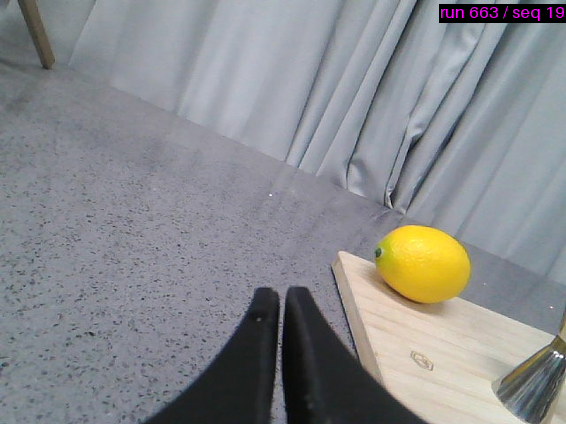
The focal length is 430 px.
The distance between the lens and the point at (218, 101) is 726mm.
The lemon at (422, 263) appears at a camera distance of 357mm.
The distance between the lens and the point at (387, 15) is 660mm.
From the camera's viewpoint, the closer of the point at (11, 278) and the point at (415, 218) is the point at (11, 278).
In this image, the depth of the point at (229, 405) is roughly 65mm.
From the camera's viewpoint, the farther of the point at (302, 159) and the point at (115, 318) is the point at (302, 159).
